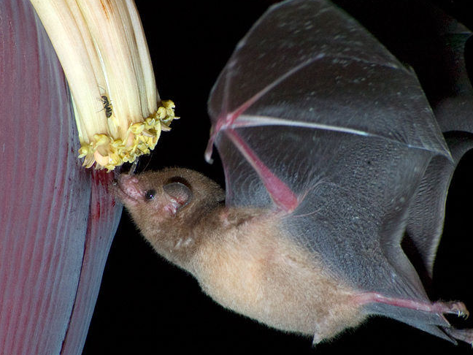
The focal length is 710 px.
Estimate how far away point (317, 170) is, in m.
0.179
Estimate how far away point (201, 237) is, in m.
0.197
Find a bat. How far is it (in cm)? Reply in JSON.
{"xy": [316, 180], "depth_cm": 18.1}
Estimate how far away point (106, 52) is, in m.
0.162
